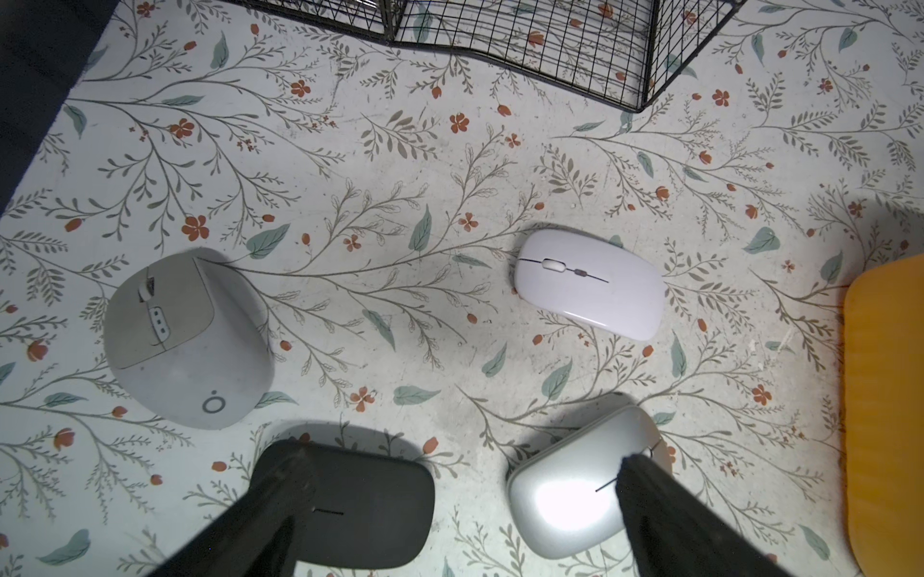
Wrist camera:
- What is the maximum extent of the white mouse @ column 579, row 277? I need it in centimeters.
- 10.8 centimeters.
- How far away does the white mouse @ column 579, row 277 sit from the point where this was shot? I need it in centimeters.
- Depth: 21.9 centimeters.
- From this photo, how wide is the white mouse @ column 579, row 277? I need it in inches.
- I'd estimate 2.2 inches.
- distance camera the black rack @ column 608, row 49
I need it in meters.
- The camera is 0.285 meters from the black rack @ column 608, row 49.
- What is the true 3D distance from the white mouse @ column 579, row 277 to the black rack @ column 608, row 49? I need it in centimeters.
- Around 20.7 centimeters, point to point.
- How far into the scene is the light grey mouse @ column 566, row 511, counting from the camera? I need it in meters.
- Close to 0.194 meters.
